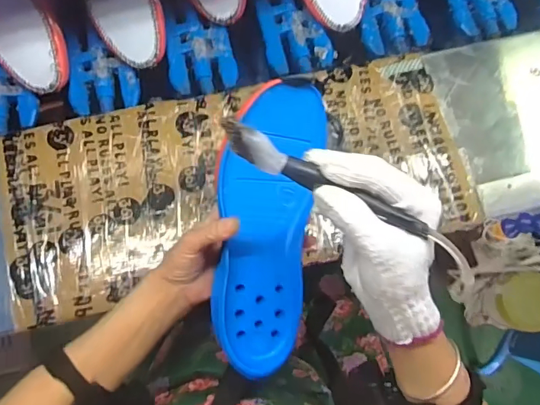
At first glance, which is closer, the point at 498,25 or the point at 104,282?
the point at 104,282

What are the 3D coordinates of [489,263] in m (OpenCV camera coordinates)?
(0.291, 0.081, 0.604)

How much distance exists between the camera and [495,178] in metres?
0.576

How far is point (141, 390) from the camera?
474 mm

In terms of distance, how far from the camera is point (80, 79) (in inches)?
25.06

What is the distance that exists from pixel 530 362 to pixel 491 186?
2.390 ft

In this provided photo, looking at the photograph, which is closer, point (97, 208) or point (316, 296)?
point (97, 208)

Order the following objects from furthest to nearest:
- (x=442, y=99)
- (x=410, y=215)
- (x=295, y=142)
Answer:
1. (x=442, y=99)
2. (x=295, y=142)
3. (x=410, y=215)

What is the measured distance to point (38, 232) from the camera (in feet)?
1.800

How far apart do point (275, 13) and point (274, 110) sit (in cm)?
28.8

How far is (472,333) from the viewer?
1.247 metres

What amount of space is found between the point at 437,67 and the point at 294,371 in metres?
0.434

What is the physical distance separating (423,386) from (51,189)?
0.468 metres

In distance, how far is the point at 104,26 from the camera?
0.608 meters

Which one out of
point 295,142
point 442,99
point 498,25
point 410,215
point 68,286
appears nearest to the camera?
point 410,215

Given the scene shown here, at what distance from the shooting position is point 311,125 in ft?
1.453

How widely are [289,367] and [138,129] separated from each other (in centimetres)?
34.6

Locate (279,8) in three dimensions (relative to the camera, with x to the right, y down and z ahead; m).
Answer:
(0.013, -0.279, 0.656)

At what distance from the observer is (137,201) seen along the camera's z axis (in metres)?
0.558

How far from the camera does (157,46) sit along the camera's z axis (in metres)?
0.616

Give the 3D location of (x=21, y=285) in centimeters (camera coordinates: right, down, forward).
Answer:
(-29.2, 9.7, 53.3)

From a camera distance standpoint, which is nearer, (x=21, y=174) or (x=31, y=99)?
(x=21, y=174)
